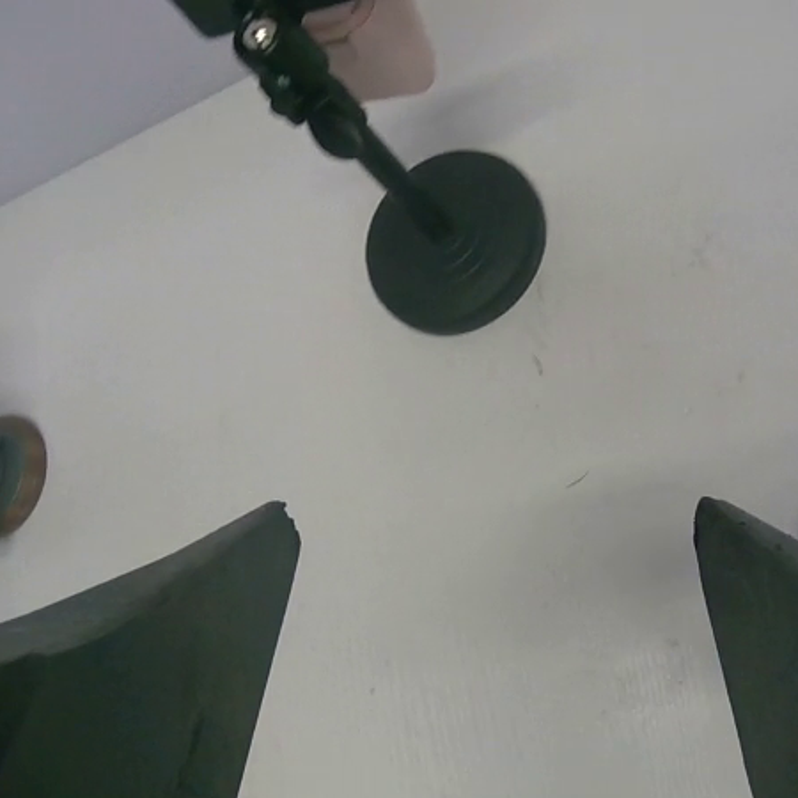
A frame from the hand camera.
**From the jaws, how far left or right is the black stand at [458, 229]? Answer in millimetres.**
Left 24 mm.

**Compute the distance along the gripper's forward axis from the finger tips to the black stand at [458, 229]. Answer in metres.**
0.260 m.

